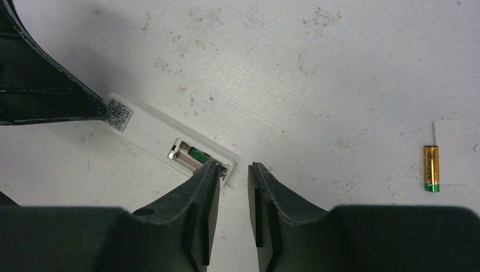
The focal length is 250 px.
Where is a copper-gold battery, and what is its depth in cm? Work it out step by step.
Location: (431, 150)
Opposite edges: (431, 145), (432, 191)
Size in the image = sqrt((432 - 431)^2 + (191 - 145)^2) = 46 px
Real size ≈ 4.2 cm
Depth = focal length * real size / size in the image = 250 * 4.2 / 46 = 22.8 cm
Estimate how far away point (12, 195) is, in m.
0.284
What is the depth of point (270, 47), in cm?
25.2
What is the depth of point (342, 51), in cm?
24.4
